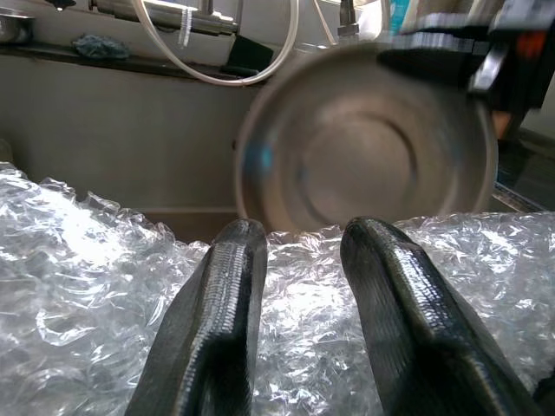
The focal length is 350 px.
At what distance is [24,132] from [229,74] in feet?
0.94

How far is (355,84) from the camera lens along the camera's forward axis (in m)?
0.28

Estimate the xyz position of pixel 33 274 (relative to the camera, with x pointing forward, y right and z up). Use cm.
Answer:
(9.4, -6.8, -1.9)

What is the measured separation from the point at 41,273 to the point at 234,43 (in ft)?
1.68

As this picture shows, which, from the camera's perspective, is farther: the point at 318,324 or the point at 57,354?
the point at 318,324

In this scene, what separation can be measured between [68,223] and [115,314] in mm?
37

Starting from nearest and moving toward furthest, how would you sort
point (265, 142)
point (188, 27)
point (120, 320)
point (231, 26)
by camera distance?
point (120, 320)
point (265, 142)
point (188, 27)
point (231, 26)

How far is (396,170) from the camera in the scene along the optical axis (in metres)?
0.29

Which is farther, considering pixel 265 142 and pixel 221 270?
pixel 265 142

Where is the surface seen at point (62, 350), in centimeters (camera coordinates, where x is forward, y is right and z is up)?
(8.3, -5.3, -3.6)

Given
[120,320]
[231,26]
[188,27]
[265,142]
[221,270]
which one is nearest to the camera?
[221,270]

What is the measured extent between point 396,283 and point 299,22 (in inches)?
22.76

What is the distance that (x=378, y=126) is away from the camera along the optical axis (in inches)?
11.40

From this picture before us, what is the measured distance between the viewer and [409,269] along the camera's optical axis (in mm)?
65

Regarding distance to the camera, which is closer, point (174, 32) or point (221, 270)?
point (221, 270)

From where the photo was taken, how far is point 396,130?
0.29 m

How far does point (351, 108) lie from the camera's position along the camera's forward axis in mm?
288

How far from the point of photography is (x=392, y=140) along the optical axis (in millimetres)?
291

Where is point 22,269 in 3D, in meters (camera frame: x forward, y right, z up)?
(0.095, -0.071, -0.018)

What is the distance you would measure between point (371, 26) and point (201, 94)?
0.29 metres

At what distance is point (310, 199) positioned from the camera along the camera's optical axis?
0.30m

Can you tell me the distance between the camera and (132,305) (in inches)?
3.83

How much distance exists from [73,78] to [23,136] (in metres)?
0.10
